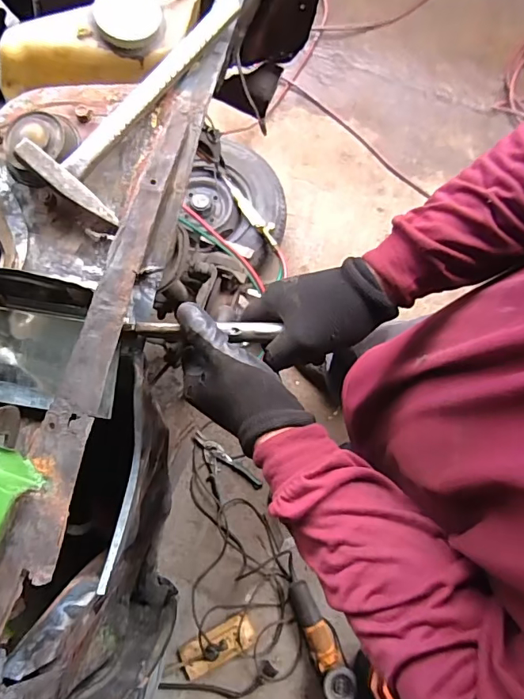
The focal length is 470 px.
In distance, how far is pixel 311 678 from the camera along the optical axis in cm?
123.7

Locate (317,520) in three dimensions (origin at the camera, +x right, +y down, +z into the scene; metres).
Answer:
(0.040, 0.132, 0.363)

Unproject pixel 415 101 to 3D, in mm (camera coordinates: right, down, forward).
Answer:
(588, -970, 1922)

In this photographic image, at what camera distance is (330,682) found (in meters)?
1.158

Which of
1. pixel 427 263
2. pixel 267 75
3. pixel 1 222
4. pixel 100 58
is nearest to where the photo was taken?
pixel 427 263

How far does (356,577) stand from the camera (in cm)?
34.1

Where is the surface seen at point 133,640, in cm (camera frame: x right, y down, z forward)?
(-17.1, 38.1, 59.7)

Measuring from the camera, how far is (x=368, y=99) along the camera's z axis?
190.6 cm

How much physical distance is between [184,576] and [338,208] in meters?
1.318

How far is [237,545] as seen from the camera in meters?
1.299

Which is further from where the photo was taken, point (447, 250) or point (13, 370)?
point (13, 370)

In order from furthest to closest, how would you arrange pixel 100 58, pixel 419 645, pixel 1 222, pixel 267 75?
pixel 267 75 > pixel 100 58 > pixel 1 222 > pixel 419 645

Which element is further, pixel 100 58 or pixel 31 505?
pixel 100 58

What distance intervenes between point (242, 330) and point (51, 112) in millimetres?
315

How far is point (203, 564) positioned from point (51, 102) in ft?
3.842

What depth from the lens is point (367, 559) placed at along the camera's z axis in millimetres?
342

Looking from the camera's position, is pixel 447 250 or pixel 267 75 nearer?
pixel 447 250

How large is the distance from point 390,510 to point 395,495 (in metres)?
0.030

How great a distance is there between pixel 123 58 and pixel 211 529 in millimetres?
1155

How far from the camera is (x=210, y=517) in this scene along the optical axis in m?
1.323

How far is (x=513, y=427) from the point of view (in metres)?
0.301

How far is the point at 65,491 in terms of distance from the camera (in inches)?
14.22

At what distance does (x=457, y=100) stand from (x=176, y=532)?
6.303ft
